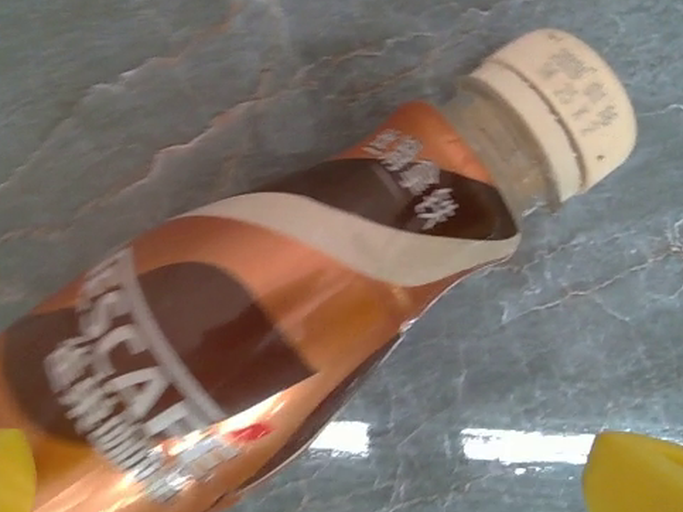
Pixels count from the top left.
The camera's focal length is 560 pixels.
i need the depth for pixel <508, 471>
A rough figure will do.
16 centimetres.
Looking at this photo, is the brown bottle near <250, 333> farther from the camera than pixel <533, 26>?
No.
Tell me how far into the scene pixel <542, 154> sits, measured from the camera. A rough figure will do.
10 centimetres.
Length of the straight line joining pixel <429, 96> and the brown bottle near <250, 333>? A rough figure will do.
7 centimetres.
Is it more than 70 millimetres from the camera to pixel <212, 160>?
Yes.
